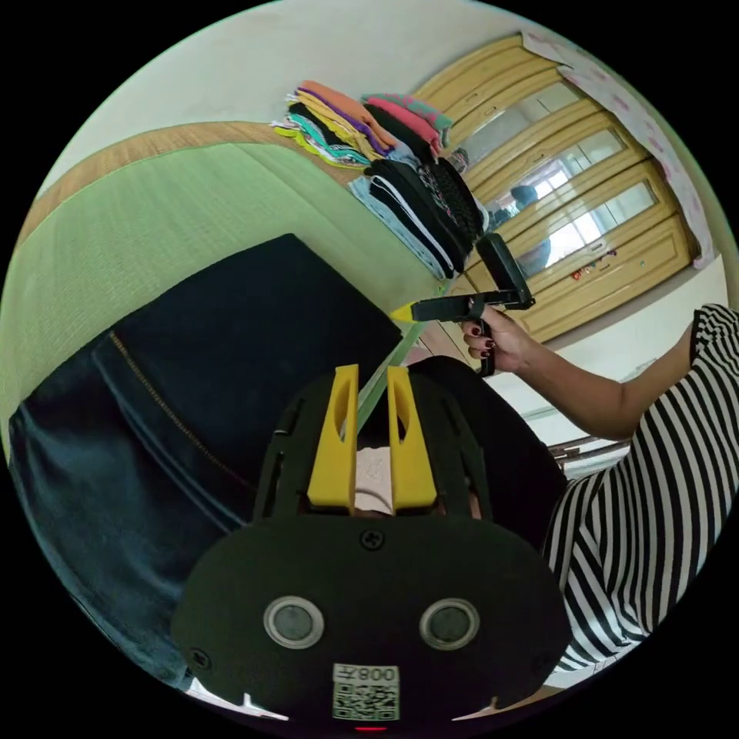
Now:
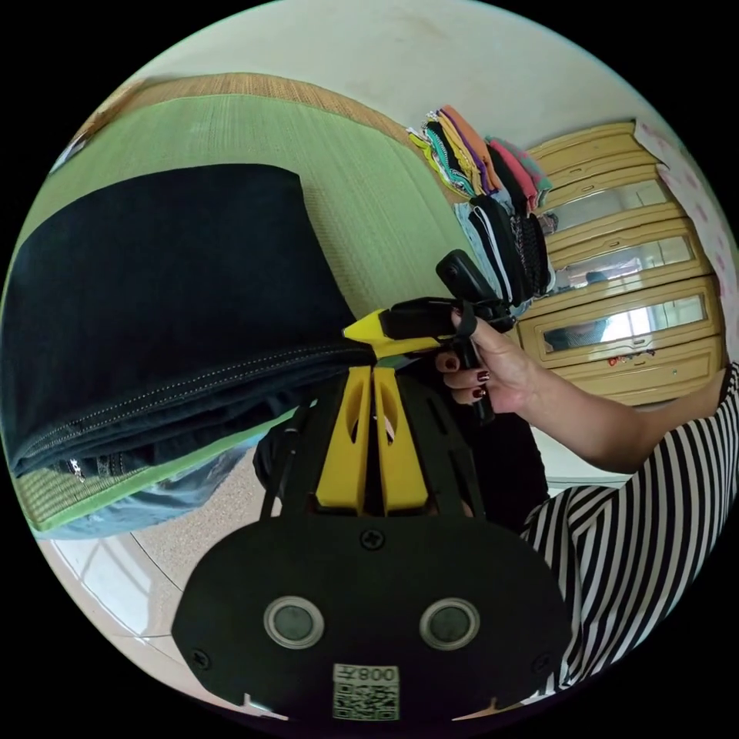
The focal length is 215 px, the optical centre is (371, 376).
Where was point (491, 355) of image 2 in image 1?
moved
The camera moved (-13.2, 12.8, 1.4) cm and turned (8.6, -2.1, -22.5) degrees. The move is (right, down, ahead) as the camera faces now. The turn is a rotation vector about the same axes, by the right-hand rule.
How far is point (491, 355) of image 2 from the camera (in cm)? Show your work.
In image 1: it moved, so can't triangulate
Depth by eye ≈ 18.9 cm
